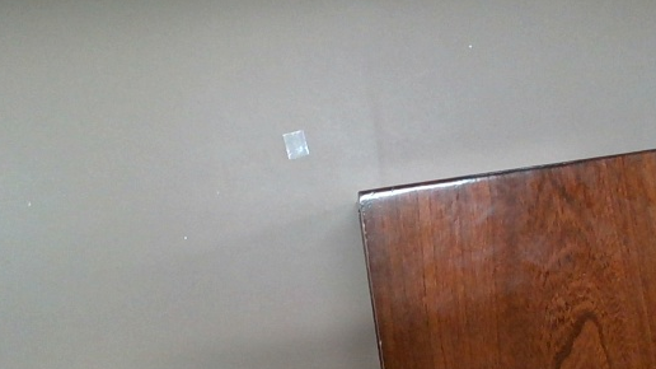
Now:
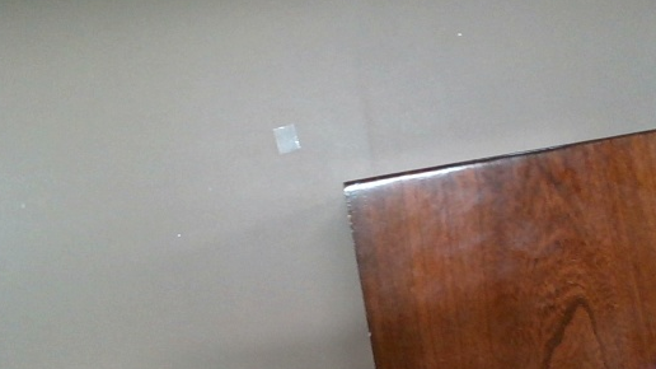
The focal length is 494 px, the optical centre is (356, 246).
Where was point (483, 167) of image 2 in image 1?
[497, 180]
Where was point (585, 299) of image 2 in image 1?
[594, 313]
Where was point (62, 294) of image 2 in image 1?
[67, 294]
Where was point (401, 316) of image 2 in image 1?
[412, 325]
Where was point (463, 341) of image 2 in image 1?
[473, 352]
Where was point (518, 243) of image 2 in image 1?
[529, 256]
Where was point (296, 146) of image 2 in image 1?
[305, 152]
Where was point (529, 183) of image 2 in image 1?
[542, 197]
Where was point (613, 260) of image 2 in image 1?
[622, 275]
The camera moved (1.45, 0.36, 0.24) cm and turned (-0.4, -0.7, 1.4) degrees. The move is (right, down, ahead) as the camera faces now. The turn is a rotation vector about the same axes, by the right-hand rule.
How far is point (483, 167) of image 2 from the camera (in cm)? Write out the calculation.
Same point in image 1: (497, 180)
Lens distortion: small
Without the rotation = (497, 180) rotated by (0.4, 0.7, -1.4) degrees = (502, 173)
Shift in x = 502 − 483 = 19 px
Pixels from centre = 502 − 356 = 146 px
Depth = (focal length × move right − pixels from centre × move ahead) / shift = (494 × 1.45 − 146 × 0.24) / 19 = (716.3 − 35.04) / 19 = 681.26 / 19 = 35.9 cm
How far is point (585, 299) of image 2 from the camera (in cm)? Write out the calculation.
Same point in image 1: (594, 313)
Lens distortion: small
Without the rotation = (594, 313) rotated by (0.4, 0.7, -1.4) degrees = (603, 304)
Shift in x = 603 − 585 = 18 px
Pixels from centre = 603 − 356 = 247 px
Depth = (focal length × move right − pixels from centre × move ahead) / shift = (494 × 1.45 − 247 × 0.24) / 18 = (716.3 − 59.28) / 18 = 657.02 / 18 = 36.5 cm
